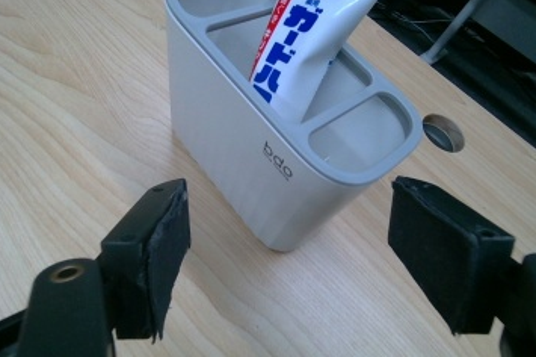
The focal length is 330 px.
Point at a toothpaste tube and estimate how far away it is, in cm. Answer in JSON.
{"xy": [307, 46], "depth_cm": 16.2}
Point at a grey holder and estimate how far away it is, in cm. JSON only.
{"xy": [247, 136], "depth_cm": 17.1}
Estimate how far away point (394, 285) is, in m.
0.24
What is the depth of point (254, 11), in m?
0.18
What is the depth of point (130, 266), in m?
0.07
